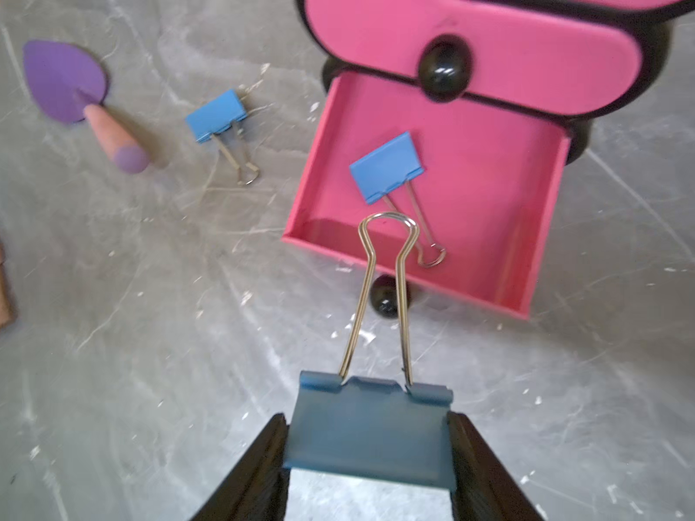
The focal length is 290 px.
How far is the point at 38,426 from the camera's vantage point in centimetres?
26.6

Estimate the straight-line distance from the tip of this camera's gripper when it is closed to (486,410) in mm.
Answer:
155

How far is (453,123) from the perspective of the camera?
0.24 meters

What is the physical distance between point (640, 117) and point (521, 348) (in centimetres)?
20.4

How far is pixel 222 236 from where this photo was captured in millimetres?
271

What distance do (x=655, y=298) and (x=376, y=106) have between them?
9.96 inches

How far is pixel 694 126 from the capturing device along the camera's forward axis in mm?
218

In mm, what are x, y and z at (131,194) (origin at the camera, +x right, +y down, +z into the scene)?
(-208, -60, 297)

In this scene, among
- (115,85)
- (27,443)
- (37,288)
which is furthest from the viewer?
(115,85)

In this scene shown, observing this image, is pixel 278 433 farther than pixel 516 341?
No

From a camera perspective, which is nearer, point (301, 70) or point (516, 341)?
point (516, 341)

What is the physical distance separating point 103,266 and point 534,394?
379 millimetres

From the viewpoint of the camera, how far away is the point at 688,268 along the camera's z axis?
7.88 inches

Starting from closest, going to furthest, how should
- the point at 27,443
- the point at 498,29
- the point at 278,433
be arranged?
the point at 278,433
the point at 498,29
the point at 27,443

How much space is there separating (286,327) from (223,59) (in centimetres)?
26.5

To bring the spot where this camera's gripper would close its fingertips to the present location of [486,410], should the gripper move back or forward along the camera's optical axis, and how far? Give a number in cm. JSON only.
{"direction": "forward", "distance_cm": 11.2}

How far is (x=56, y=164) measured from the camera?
0.32m

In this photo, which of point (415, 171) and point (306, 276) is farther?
point (306, 276)

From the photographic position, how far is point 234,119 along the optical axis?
277 mm

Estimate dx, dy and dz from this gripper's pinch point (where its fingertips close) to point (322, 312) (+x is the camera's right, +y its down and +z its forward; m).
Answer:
(-0.026, -0.011, 0.147)

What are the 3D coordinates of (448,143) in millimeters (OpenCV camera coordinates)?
(83, -89, 236)

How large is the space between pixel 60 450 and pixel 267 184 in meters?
0.27

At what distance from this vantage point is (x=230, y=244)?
10.53 inches

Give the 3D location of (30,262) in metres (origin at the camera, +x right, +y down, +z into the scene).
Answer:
(-0.306, 0.002, 0.301)

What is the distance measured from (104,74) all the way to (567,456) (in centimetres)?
53.7

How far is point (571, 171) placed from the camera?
0.23 meters

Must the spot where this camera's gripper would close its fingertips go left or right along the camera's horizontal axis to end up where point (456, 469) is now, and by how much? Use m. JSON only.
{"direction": "right", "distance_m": 0.024}
